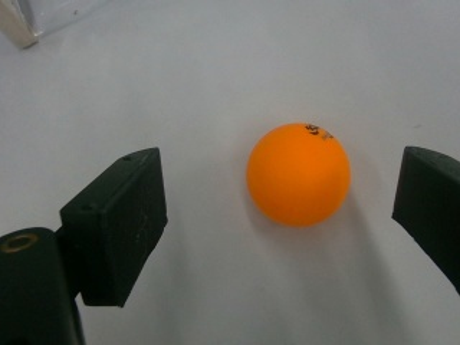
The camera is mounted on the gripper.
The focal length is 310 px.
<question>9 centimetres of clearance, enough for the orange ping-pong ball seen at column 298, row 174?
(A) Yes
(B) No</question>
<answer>A</answer>
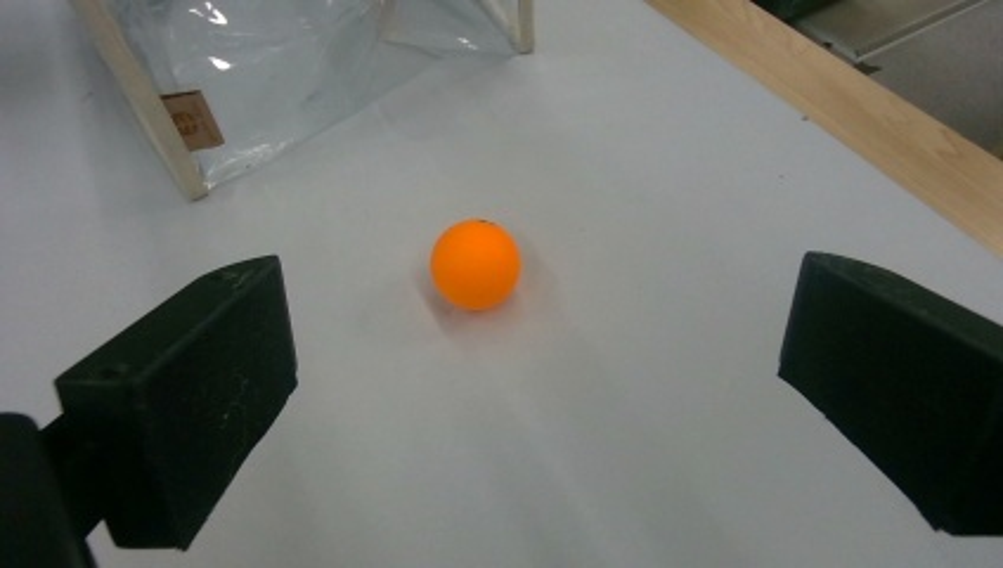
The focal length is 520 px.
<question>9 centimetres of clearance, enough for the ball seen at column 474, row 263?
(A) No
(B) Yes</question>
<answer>B</answer>
